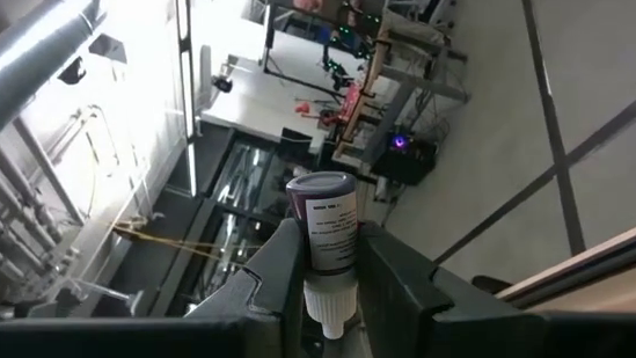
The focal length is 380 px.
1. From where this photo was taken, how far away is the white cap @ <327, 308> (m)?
0.10 meters from the camera.
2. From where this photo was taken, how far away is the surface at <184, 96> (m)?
3.66 meters from the camera.
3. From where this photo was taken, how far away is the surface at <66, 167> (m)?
2.96 meters from the camera.
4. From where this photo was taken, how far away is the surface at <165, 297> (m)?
4.07 meters from the camera.
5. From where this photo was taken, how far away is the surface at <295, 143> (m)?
4.22 meters from the camera.
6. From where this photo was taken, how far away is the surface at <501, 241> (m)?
2.18 meters from the camera.
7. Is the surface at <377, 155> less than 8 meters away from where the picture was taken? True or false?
True.
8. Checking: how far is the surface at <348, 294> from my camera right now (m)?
It's roughly 0.10 meters from the lens.
